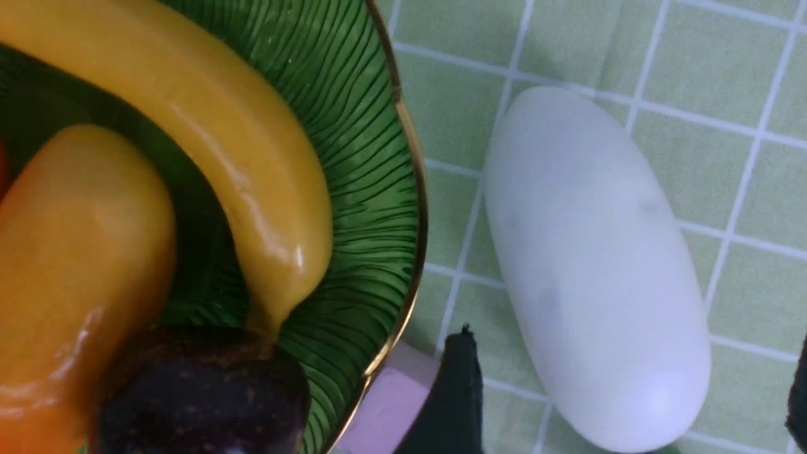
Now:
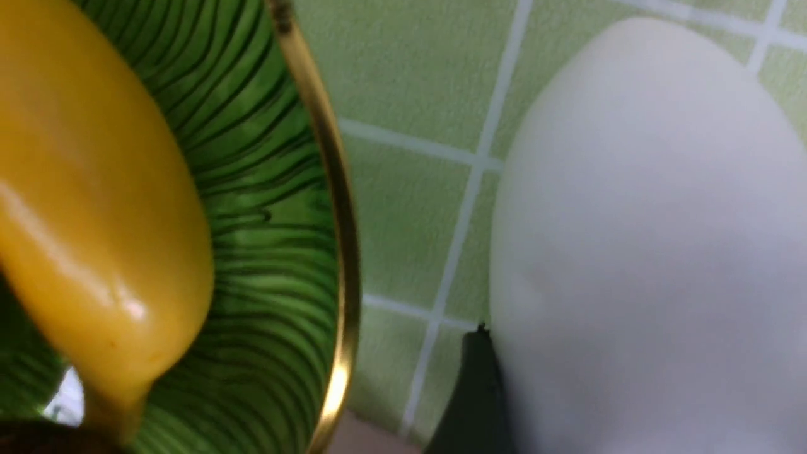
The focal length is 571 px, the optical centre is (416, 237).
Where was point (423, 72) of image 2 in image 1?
[456, 127]
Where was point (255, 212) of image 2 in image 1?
[364, 204]
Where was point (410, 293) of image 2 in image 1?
[450, 256]
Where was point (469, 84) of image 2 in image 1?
[482, 133]
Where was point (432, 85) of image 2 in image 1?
[462, 134]
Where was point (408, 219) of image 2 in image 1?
[448, 211]
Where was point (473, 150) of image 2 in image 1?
[485, 170]
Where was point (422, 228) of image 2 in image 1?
[456, 216]
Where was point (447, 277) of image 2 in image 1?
[472, 245]
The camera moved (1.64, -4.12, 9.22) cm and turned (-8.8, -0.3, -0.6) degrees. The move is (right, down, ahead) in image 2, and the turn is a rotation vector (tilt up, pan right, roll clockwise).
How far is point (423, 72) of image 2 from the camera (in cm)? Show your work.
In image 1: (456, 127)
Lens distortion: small
With the camera's turn undone = (456, 127) rotated by (8.8, 0.3, 0.6) degrees = (462, 33)
Shift in x = 462 - 423 = 39 px
Pixels from centre = 462 - 416 = 46 px
Depth = (focal length * move right - pixels from centre * move ahead) / shift = (571 * 1.64 - 46 * 9.22) / 39 = (936.44 - 424.12) / 39 = 512.32 / 39 = 13.1 cm
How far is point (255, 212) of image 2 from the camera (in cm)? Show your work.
In image 1: (364, 204)
Lens distortion: small
With the camera's turn undone = (364, 204) rotated by (8.8, 0.3, 0.6) degrees = (367, 114)
Shift in x = 367 - 255 = 112 px
Pixels from centre = 367 - 416 = -49 px
Depth = (focal length * move right - pixels from centre * move ahead) / shift = (571 * 1.64 - (-49) * 9.22) / 112 = (936.44 - (-451.78)) / 112 = 1388.22 / 112 = 12.4 cm
